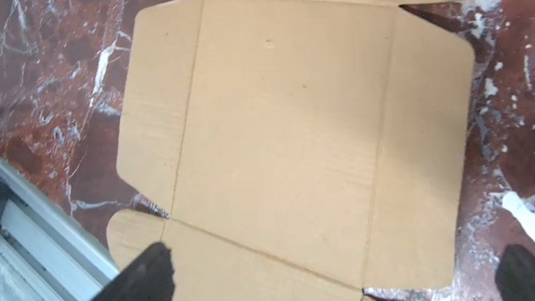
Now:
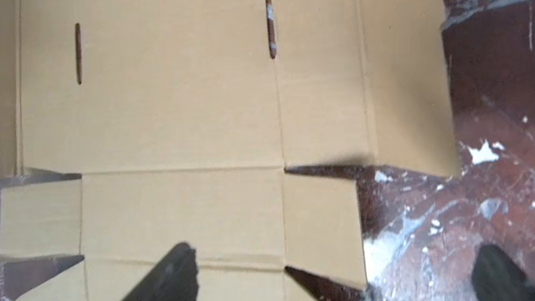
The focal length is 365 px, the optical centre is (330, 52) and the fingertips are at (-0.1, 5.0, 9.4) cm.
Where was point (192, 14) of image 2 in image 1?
out of view
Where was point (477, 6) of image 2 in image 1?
out of view
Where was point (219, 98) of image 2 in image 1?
out of view
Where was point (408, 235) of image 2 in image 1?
out of view
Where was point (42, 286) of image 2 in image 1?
[165, 5]
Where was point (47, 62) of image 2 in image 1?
out of view
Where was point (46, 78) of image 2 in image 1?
out of view
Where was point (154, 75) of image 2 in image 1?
out of view
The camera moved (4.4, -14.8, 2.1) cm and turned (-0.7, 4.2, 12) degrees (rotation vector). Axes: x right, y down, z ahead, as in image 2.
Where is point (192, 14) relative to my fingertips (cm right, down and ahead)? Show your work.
In image 1: out of view, so can't triangulate
Depth ~ 22.4 cm
Right of the camera = (x - centre x) * depth / focal length = (192 - 330) * 22.4 / 365 = -8.5 cm
Down from the camera = (y - centre y) * depth / focal length = (14 - 52) * 22.4 / 365 = -2.3 cm
Offset = (right, down, depth) - fingertips = (-8.5, -2.3, 22.4) - (-0.1, 5.0, 9.4) = (-8.4, -7.3, 13.0) cm
Between the fingers? no
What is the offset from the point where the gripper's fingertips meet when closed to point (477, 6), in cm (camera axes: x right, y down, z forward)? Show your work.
In image 1: out of view, so can't triangulate
Depth ~ 17.4 cm
Right of the camera ~ 7.0 cm
Down from the camera ~ -2.0 cm
Offset = (right, down, depth) - fingertips = (7.0, -2.0, 17.4) - (-0.1, 5.0, 9.4) = (7.1, -7.0, 8.0) cm
Between the fingers? no
